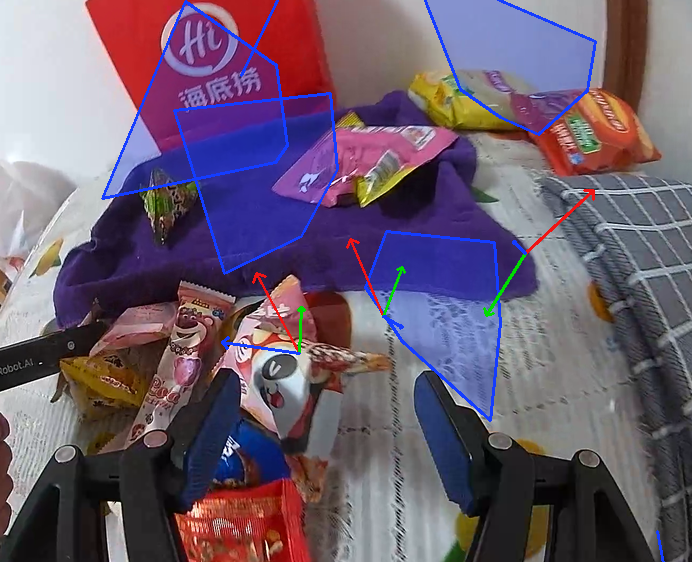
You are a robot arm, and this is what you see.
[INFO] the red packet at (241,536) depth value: 0.103 meters
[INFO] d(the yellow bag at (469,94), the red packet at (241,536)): 0.406 meters
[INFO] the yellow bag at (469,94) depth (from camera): 0.295 meters
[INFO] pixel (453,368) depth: 0.167 meters
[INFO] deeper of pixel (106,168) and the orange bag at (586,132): pixel (106,168)
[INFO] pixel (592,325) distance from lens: 0.165 meters
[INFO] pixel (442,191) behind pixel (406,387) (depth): 0.057 meters
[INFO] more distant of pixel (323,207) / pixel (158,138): pixel (158,138)
